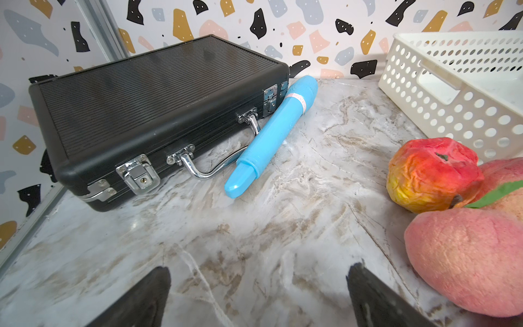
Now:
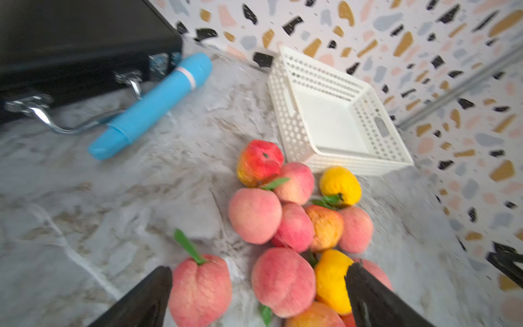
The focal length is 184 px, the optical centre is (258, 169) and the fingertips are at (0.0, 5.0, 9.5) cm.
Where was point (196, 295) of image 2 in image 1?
out of view
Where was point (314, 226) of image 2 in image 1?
out of view
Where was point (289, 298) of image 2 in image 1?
out of view
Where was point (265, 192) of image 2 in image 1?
[488, 211]
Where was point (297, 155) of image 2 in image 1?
[485, 153]
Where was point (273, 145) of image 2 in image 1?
[449, 140]
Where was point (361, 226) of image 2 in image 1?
out of view
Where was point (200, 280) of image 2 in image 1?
out of view
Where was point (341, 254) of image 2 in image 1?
out of view
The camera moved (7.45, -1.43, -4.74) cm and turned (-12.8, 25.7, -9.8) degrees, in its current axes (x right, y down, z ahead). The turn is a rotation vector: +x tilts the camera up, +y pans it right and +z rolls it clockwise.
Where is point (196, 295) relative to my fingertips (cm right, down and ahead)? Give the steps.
Same point in image 1: out of view, so can't triangulate
Depth by eye ≈ 17.0 cm
Right of the camera ≈ -5.7 cm
Down from the camera ≈ 10.8 cm
Offset = (right, down, depth) − fingertips = (-5.7, 10.8, 17.0) − (0.0, 5.0, 9.5) = (-5.7, 5.8, 7.5) cm
Would the fingertips close on that exact spot? no
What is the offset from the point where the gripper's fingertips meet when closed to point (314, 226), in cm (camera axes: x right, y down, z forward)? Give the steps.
Same point in image 1: out of view, so can't triangulate
Depth by eye ≈ 27.2 cm
Right of the camera ≈ 8.2 cm
Down from the camera ≈ 7.8 cm
Offset = (right, down, depth) − fingertips = (8.2, 7.8, 27.2) − (0.0, 5.0, 9.5) = (8.2, 2.8, 17.7) cm
Would the fingertips close on that exact spot? no
